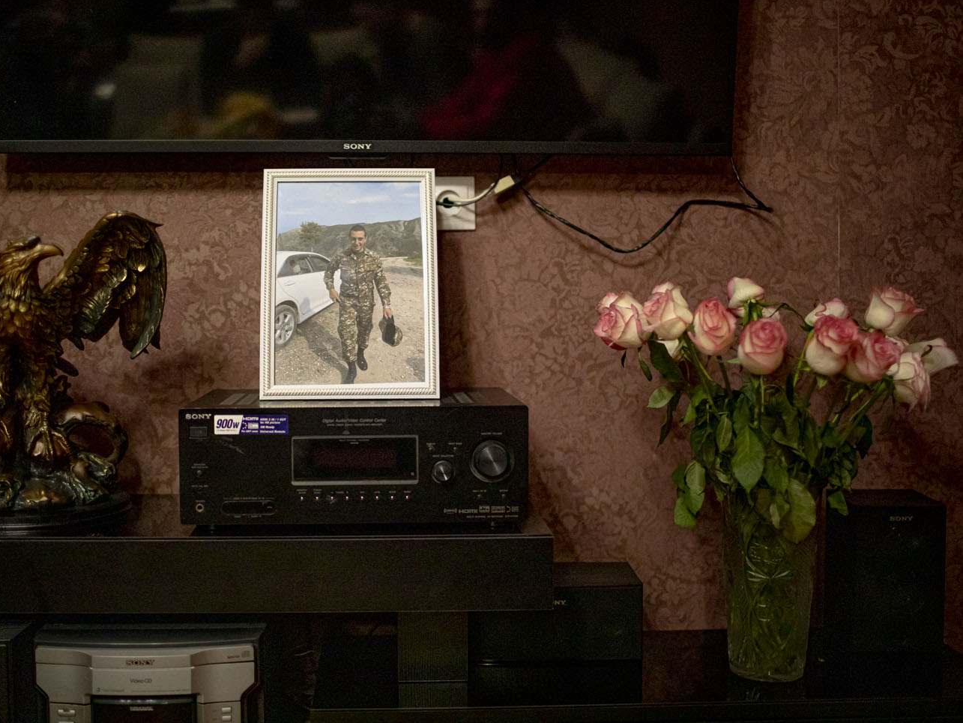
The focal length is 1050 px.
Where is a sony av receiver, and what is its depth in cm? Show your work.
Location: (354, 459)
Edges: (178, 459), (526, 459)
Size in pixels = 526 - 178 = 348 px
True size ≈ 41.3 cm
Depth = focal length × true size / size in pixels = 1050 × 41.3 / 348 = 124.6 cm
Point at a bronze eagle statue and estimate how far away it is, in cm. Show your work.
Location: (25, 346)
Edges: (2, 251), (67, 502)
Size in pixels = √((67 - 2)² + (502 - 251)²) = 259 px
True size ≈ 32.7 cm
Depth = focal length × true size / size in pixels = 1050 × 32.7 / 259 = 132.6 cm
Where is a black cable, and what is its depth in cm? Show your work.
Location: (665, 225)
Edges: (539, 211), (769, 207)
Size in pixels = √((769 - 539)² + (211 - 207)²) = 230 px
True size ≈ 33.9 cm
Depth = focal length × true size / size in pixels = 1050 × 33.9 / 230 = 154.8 cm
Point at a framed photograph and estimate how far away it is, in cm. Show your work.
Location: (348, 283)
Edges: (348, 169), (348, 396)
Size in pixels = 396 - 169 = 227 px
True size ≈ 29.8 cm
Depth = focal length × true size / size in pixels = 1050 × 29.8 / 227 = 137.8 cm
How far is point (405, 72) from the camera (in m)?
1.459
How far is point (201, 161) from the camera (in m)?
1.518
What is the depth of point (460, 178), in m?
1.520
